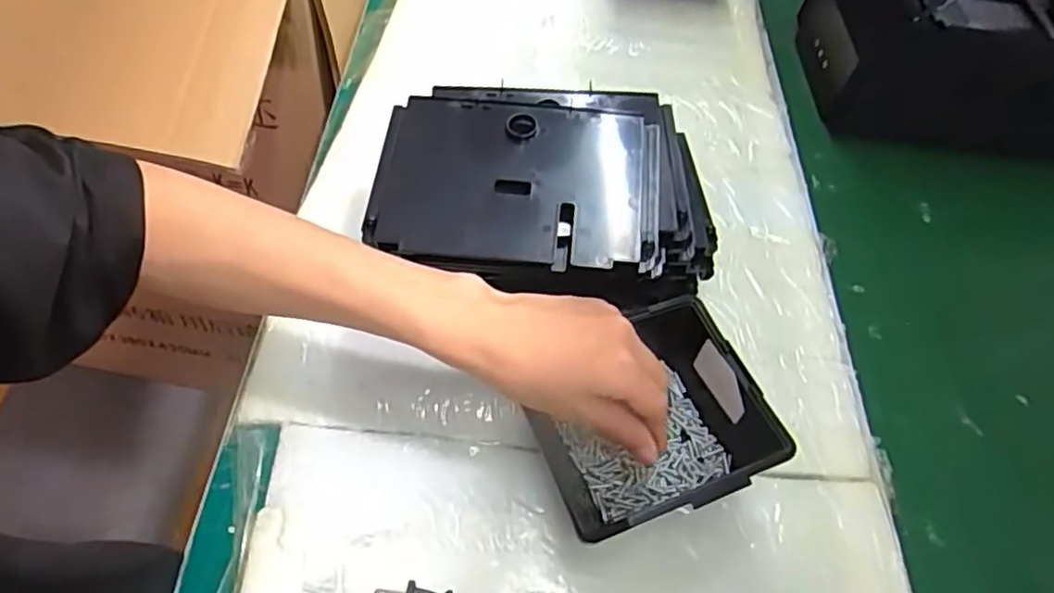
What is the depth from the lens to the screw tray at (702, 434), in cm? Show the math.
Edges: (549, 469), (748, 370)
Actual size parallel to the image plane ≈ 13.9 cm
Size in the image = √((748 − 549)² + (469 − 370)²) = 222 px
Focal length ≈ 670 px
Distance from the camera = focal length × actual size / size in the image = 670 × 13.9 / 222 = 42.0 cm
